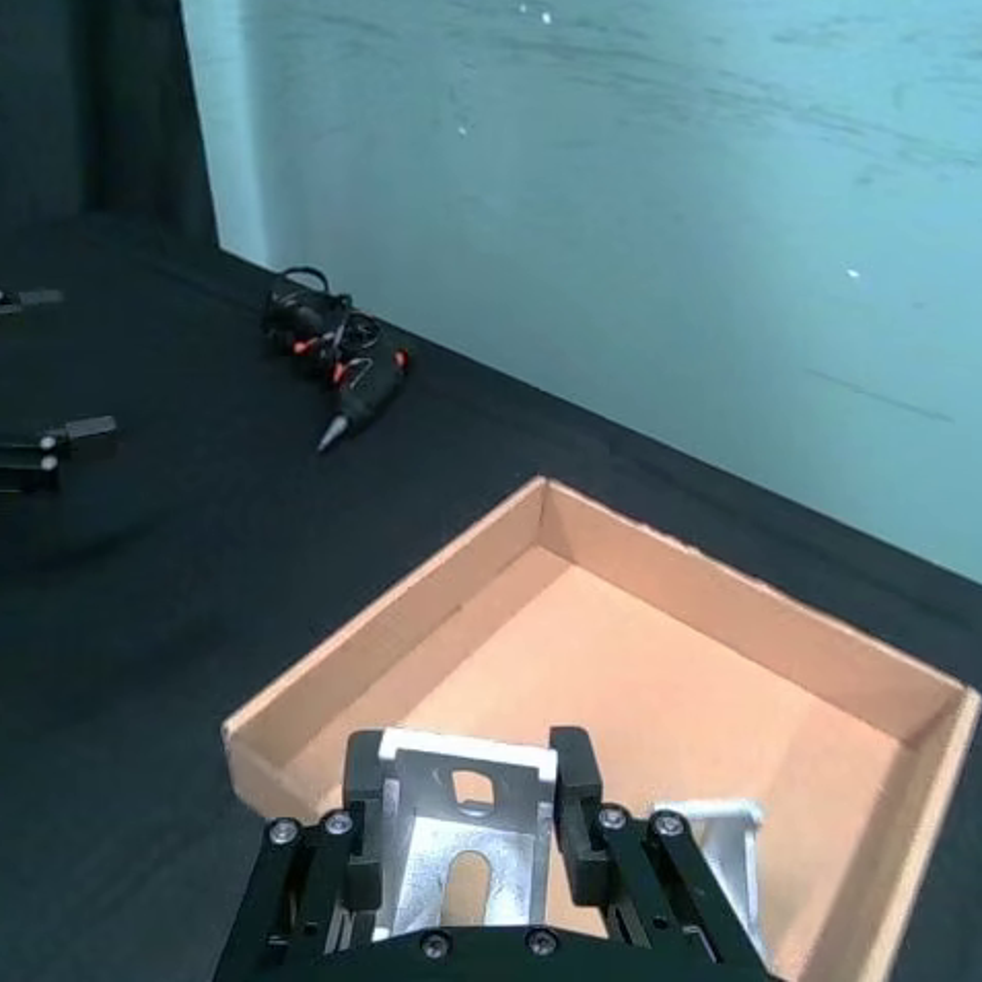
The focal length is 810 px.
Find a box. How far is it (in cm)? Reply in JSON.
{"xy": [560, 612], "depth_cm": 38.3}
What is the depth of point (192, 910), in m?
0.27
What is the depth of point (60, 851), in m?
0.28
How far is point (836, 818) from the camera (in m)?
0.30
